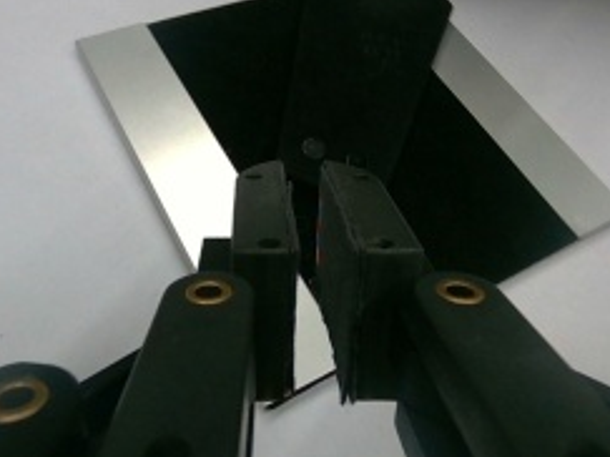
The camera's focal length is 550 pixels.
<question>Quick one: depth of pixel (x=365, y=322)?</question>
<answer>About 3.4 inches.</answer>
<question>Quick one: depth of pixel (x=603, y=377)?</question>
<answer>About 7.3 inches.</answer>
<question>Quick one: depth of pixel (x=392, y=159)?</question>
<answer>About 8.3 inches.</answer>
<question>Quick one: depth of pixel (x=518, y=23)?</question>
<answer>About 10.9 inches.</answer>
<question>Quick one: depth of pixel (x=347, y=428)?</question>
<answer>About 6.3 inches.</answer>
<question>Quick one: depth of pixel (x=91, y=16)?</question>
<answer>About 8.9 inches.</answer>
